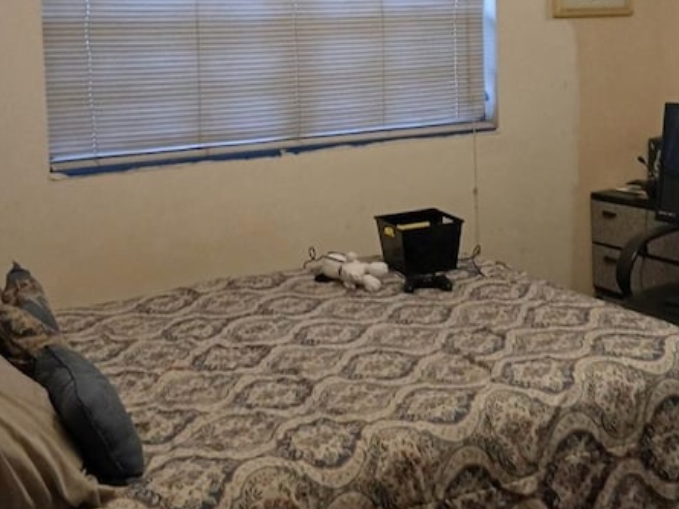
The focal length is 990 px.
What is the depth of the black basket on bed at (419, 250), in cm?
339.5
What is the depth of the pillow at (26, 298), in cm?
270.9
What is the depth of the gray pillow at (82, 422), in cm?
195.5
